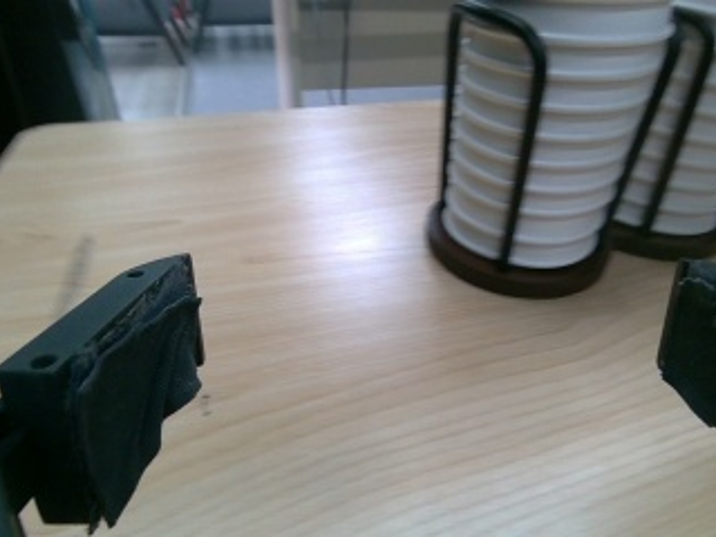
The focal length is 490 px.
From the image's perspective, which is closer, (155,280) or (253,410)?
(155,280)

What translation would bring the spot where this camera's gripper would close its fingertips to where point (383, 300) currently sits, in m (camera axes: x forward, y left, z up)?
(0.136, 0.001, -0.009)

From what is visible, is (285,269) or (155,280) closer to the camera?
(155,280)

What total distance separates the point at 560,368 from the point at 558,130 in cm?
10.4

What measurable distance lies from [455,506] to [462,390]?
0.166ft

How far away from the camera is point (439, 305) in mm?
246

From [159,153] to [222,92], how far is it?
2.449 metres

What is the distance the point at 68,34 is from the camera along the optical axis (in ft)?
4.047

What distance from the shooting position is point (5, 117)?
1136 mm

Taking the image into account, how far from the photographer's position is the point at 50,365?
6.2 cm

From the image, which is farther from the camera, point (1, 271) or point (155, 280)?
point (1, 271)

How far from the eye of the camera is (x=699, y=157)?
251 mm

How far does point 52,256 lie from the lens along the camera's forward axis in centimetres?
27.7

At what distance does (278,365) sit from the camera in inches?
8.36

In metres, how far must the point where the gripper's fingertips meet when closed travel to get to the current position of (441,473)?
0.090

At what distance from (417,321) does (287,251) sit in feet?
0.296

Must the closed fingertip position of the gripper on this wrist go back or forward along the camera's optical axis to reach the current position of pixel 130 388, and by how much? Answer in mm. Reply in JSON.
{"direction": "back", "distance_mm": 42}

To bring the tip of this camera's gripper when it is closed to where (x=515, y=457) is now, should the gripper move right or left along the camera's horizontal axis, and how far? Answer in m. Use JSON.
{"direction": "right", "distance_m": 0.044}

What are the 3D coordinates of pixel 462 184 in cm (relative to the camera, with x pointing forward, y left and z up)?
(25.1, -5.5, 4.4)

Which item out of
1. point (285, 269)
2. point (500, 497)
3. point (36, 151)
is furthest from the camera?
point (36, 151)

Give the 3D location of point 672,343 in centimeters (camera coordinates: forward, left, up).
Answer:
(8.7, -5.9, -1.4)

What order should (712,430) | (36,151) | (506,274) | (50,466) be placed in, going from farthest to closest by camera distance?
(36,151)
(506,274)
(712,430)
(50,466)

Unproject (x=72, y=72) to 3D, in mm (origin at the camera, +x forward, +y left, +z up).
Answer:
(1294, 743, 512)

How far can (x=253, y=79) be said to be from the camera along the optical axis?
2836 mm

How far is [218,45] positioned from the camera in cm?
346.8

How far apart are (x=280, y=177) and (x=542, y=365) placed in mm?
230

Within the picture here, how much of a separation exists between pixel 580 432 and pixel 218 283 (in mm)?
185
